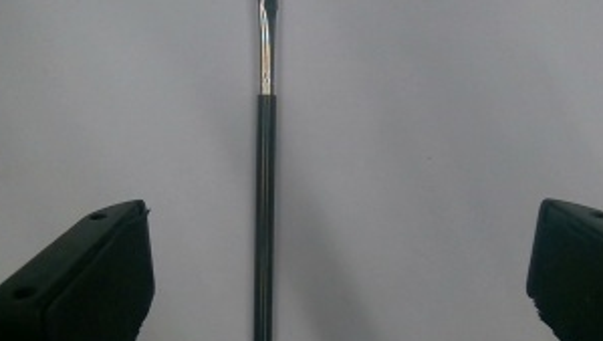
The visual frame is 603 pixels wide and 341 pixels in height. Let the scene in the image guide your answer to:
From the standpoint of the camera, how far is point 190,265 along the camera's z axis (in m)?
0.172

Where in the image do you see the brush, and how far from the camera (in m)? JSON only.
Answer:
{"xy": [265, 184], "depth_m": 0.171}

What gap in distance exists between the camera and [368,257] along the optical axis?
176mm

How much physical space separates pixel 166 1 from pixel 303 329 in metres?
0.142

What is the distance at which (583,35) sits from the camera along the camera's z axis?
0.183 meters

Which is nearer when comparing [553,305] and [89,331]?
[89,331]

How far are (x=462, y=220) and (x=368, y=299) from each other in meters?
0.050

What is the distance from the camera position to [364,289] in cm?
17.5

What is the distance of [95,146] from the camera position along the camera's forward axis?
17.2 centimetres

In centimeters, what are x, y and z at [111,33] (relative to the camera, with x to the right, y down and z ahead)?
(-7.5, -5.4, 17.4)

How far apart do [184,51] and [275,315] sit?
0.364 ft

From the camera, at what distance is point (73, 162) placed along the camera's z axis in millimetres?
171

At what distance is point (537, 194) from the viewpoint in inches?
7.09

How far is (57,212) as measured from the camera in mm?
170

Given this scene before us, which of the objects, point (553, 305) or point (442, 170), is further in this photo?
point (442, 170)

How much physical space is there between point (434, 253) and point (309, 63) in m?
0.092

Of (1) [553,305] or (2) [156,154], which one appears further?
(2) [156,154]

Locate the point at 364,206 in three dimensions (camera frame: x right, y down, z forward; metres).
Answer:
(0.025, 0.015, 0.176)
